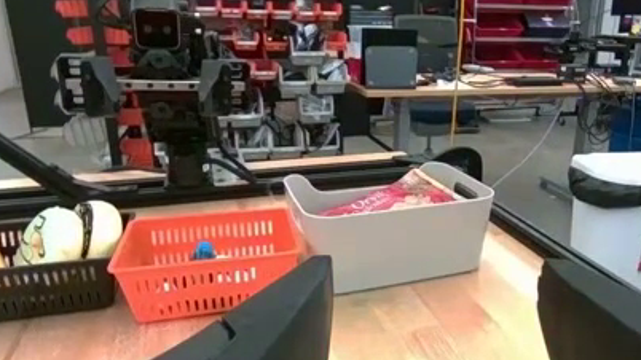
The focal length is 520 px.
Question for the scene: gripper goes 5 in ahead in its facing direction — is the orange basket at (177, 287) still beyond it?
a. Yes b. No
a
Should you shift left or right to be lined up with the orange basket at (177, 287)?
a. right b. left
b
